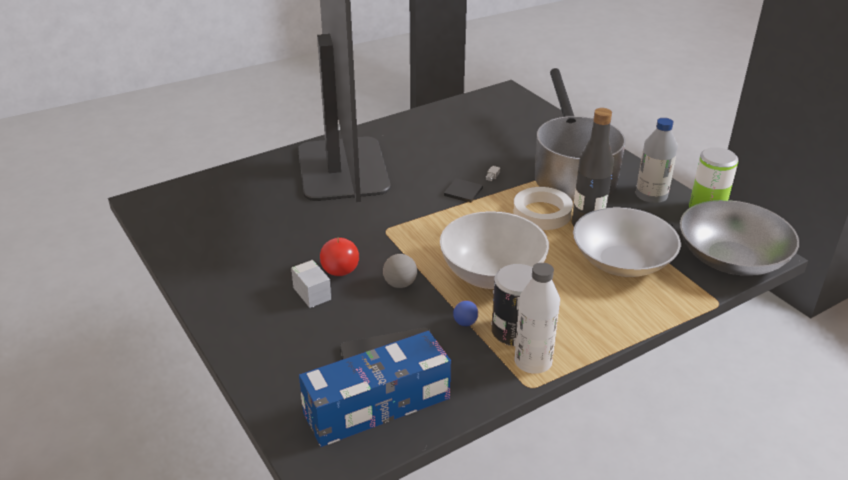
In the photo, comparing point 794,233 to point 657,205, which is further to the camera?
point 657,205

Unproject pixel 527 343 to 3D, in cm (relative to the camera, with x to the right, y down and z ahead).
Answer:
(15.0, 15.0, 123.7)

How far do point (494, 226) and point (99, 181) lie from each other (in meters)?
2.337

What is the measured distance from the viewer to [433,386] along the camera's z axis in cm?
119.4

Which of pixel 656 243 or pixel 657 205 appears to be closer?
pixel 656 243

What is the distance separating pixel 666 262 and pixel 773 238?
24.4 centimetres

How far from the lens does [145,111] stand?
3836mm

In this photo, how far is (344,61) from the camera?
134.7 centimetres

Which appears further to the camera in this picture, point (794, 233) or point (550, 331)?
point (794, 233)

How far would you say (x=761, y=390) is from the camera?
245.7cm

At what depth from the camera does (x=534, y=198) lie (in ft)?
5.352

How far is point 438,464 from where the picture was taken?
2.241 metres

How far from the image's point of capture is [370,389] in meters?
1.137

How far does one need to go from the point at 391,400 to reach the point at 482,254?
406 millimetres

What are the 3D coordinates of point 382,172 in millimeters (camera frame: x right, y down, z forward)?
(-83, -135, 1707)

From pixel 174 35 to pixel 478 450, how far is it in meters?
2.610

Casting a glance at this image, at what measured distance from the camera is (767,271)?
1.409 metres
